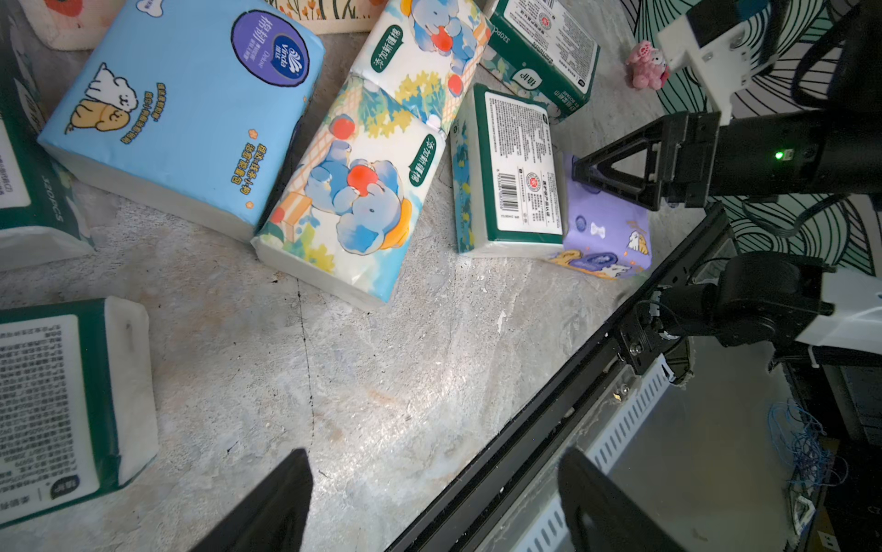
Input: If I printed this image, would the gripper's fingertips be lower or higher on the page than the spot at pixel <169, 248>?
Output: Lower.
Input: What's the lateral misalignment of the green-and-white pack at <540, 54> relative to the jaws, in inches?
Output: 4.4 inches right.
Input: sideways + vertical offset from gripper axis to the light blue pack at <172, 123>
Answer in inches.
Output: 5.9 inches left, 3.3 inches up.
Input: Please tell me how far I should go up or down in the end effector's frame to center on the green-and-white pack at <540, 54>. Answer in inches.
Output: 5.6 inches up.
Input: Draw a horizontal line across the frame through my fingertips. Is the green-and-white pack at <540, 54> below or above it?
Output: Above.
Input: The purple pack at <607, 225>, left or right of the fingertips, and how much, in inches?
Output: 7.3 inches right.
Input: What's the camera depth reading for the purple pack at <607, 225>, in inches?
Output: About 13.1 inches.
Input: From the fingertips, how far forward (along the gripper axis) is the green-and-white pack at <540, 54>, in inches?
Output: About 13.0 inches.
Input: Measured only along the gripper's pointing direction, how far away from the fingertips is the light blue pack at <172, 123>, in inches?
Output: About 5.2 inches.
